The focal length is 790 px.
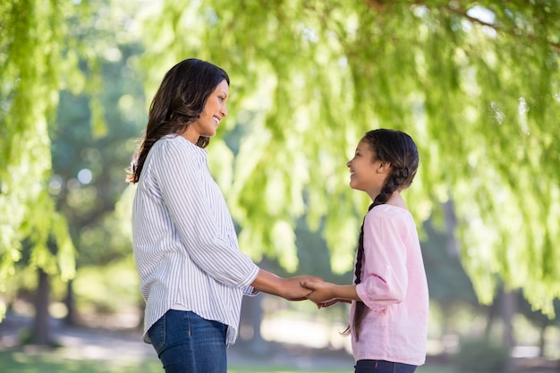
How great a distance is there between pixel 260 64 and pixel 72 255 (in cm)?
217

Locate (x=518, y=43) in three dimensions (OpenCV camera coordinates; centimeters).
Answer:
(173, -104, 574)

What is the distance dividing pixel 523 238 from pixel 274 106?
7.55 ft

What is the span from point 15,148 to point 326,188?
3.38m

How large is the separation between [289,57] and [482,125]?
1.64m

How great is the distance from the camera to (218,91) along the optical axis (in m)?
2.42

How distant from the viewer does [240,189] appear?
7.00 meters

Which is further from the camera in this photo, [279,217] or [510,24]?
[279,217]

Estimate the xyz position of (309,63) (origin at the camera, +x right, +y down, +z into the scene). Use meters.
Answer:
(0.25, -1.05, 6.72)

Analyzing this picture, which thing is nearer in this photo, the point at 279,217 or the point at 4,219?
the point at 4,219

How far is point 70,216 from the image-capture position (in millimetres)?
20484

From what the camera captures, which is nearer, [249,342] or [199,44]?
[199,44]

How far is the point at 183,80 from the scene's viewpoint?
7.82 ft

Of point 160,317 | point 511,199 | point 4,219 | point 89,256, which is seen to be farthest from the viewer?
point 89,256

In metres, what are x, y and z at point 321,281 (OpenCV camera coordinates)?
(0.13, 0.30, 2.46)

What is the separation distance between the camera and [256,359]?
841 inches

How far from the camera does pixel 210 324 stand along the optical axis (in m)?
2.19

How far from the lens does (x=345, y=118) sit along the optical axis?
6820 millimetres

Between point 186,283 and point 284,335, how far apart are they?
33.2 metres

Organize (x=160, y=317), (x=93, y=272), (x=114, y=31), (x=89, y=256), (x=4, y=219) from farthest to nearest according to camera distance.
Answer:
(x=93, y=272) → (x=89, y=256) → (x=114, y=31) → (x=4, y=219) → (x=160, y=317)

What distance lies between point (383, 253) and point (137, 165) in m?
0.81

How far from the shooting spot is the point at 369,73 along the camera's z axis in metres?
6.19

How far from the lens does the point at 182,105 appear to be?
93.3 inches
